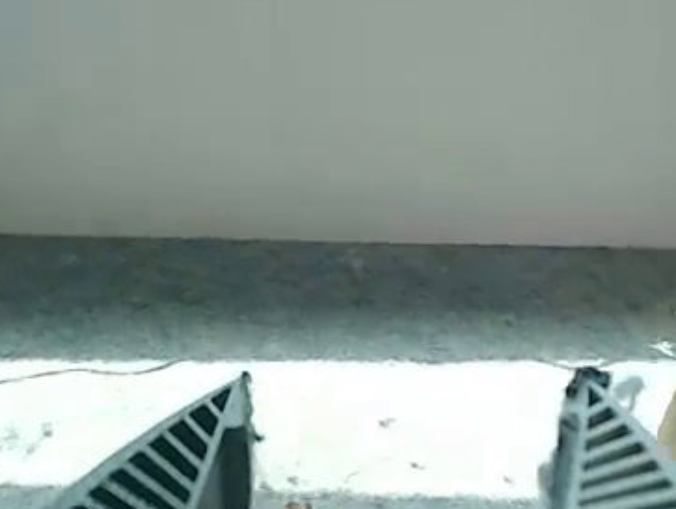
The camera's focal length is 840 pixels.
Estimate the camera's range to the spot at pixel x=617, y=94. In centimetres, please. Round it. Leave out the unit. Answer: 54
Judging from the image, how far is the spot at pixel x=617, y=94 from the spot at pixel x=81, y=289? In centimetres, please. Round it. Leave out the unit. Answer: 35
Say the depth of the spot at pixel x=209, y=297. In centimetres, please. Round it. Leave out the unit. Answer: 49
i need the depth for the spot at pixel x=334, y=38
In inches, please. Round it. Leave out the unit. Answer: 19
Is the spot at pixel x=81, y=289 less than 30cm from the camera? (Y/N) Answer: N.
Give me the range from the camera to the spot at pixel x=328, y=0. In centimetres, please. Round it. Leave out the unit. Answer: 48
